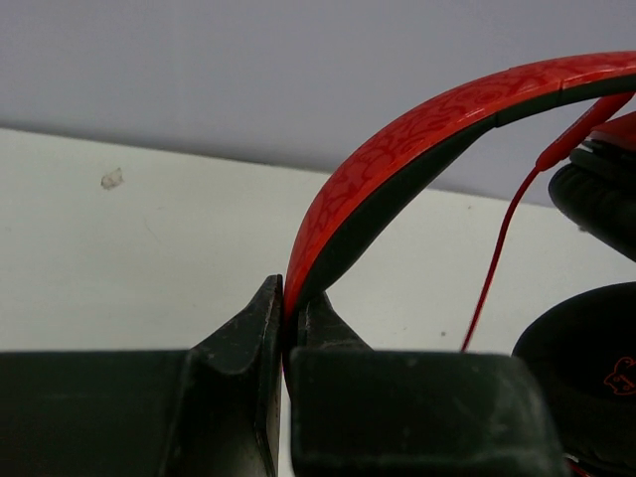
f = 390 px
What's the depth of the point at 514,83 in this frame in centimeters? About 9.0 centimetres.
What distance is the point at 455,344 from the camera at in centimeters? About 50.9 centimetres.
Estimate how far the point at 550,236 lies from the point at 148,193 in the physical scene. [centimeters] About 58.9 centimetres.
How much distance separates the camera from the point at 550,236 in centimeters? About 60.4 centimetres.
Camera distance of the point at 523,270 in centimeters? About 57.1 centimetres.
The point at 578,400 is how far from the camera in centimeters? About 14.1 centimetres.
